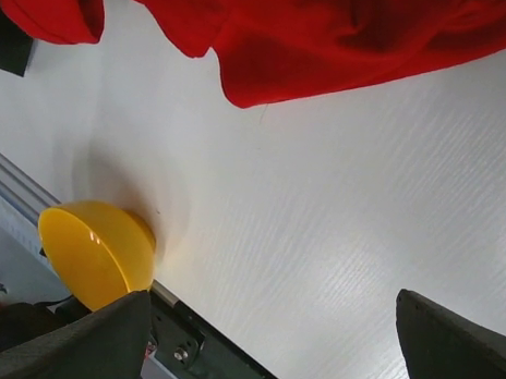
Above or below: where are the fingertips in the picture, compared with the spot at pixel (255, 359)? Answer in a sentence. The fingertips appear above the spot at pixel (255, 359) in the picture.
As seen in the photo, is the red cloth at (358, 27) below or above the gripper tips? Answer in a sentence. In the photo, the red cloth at (358, 27) is above the gripper tips.
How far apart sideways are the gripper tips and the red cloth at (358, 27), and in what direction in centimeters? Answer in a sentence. The lateral move that lines the hand up with the red cloth at (358, 27) is 3.6 cm right.
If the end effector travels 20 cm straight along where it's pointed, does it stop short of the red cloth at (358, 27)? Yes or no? No.
